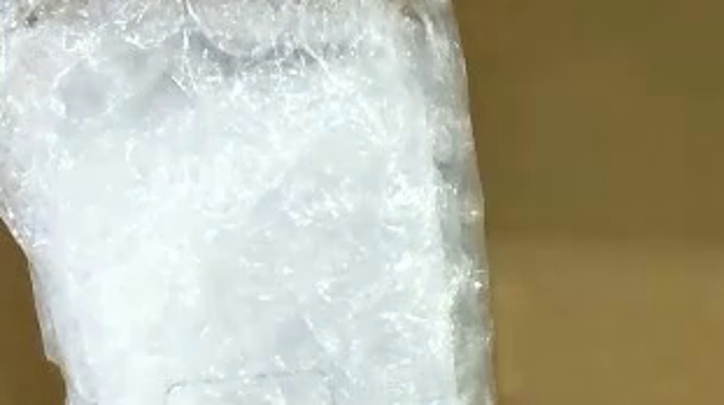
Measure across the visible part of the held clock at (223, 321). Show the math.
Actual span: about 5.3 cm
Edges: (44, 347), (486, 284)
Apparent span = sqrt((486 - 44)^2 + (347 - 284)^2) = 446 px
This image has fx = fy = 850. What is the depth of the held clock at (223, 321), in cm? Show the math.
Distance from the camera = focal length * actual span / apparent span = 850 * 5.3 / 446 = 10.1 cm
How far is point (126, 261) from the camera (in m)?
0.092
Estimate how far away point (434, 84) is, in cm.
8.6
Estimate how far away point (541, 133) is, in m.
0.179
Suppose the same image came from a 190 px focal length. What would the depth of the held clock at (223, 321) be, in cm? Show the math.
Distance from the camera = focal length * actual span / apparent span = 190 * 5.3 / 446 = 2.3 cm
